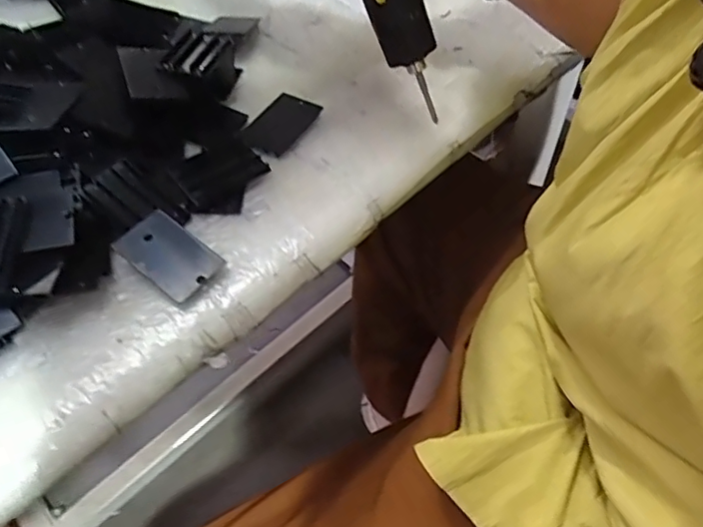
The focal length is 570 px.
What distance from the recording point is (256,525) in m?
0.504

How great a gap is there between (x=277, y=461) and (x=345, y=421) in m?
0.147

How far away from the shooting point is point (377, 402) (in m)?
0.761

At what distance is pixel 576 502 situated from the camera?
314 mm

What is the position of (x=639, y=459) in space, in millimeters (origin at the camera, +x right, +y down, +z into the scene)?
(124, 84, 243)

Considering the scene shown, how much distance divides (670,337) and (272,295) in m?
0.208

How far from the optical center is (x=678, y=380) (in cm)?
18.2

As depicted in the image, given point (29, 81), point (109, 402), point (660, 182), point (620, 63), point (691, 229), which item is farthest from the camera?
point (29, 81)

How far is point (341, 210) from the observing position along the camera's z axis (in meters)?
0.357

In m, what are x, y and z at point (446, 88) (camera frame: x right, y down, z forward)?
(0.070, -0.128, 0.416)

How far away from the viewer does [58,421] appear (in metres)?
0.278

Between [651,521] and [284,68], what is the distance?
0.369 metres

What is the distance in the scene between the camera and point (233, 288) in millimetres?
323

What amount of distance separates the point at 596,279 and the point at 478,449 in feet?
0.534

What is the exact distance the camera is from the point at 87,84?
356mm

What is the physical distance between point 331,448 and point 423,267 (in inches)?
20.72

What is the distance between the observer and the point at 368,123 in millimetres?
401

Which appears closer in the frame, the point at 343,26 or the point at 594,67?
the point at 594,67

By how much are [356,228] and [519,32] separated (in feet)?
0.792

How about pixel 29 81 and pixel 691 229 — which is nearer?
pixel 691 229

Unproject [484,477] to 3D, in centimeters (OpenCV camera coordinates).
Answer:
(7.9, 12.8, 33.7)

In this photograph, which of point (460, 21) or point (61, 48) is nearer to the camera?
point (61, 48)

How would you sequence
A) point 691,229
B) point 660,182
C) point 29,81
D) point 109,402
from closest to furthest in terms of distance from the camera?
point 691,229 < point 660,182 < point 109,402 < point 29,81
